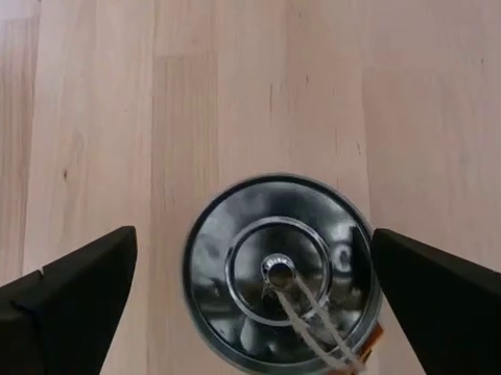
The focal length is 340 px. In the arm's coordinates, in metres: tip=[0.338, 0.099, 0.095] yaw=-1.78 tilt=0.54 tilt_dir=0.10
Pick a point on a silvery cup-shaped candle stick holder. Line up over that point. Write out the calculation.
Silvery cup-shaped candle stick holder: at (282, 273)
Spot straight below the gripper: (262, 242)
Error right in the image ≈ 0.008 m
Error up in the image ≈ -0.012 m
Image right, in the arm's axes = (cos(yaw), sin(yaw)) = (cos(-1.78), sin(-1.78)) = (-0.208, -0.978)
Image up, in the arm's axes = (-sin(yaw), cos(yaw)) = (0.978, -0.208)
Move = error right · image right + error up · image up = 0.008 · (-0.208, -0.978) + (-0.012) · (0.978, -0.208) = (-0.013, -0.005) m
Target = tip + move = (0.338, 0.099) + (-0.013, -0.005) = (0.325, 0.094) m
Length of the move = √((-0.013)² + (-0.005)²) = 0.014 m
Lined up to begin with (within 0.02 m)? 0.014 < 0.02, so yes
